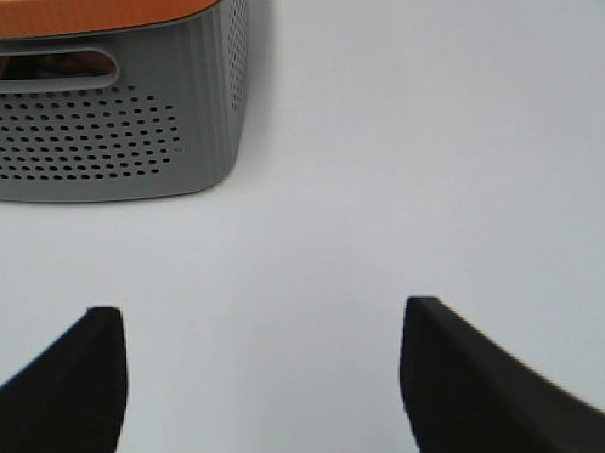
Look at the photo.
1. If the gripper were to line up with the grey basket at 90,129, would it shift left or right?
left
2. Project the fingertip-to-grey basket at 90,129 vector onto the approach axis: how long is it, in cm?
~29.5 centimetres
